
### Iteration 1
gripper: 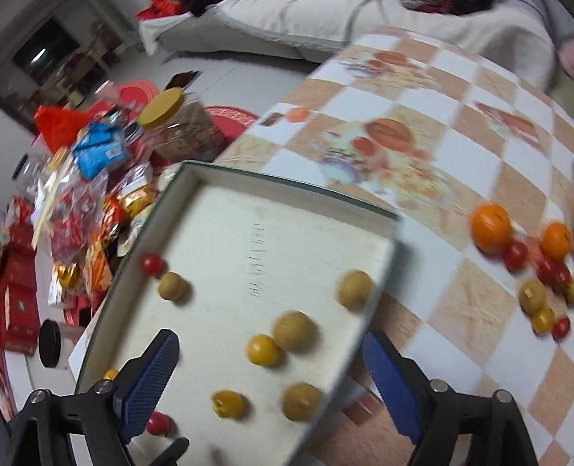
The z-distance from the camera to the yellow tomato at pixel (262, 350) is 160mm.
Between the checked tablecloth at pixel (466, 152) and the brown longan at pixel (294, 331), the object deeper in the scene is the checked tablecloth.
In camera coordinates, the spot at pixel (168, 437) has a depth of 158mm.
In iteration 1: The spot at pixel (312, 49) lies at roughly 897mm from the camera.
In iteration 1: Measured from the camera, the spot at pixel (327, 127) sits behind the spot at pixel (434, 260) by 82mm.

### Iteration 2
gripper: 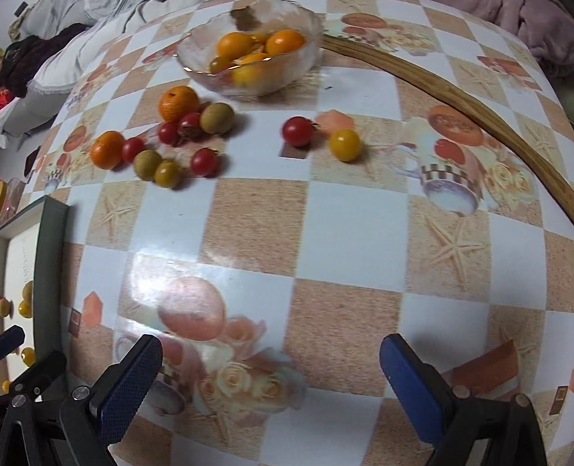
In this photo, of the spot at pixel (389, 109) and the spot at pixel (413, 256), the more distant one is the spot at pixel (389, 109).
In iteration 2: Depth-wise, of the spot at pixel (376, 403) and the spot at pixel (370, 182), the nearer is the spot at pixel (376, 403).
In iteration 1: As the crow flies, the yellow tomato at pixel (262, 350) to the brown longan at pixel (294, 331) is 26mm.
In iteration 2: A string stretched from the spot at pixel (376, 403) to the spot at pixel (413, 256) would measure 91mm.
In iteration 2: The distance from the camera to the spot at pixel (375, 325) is 137mm.
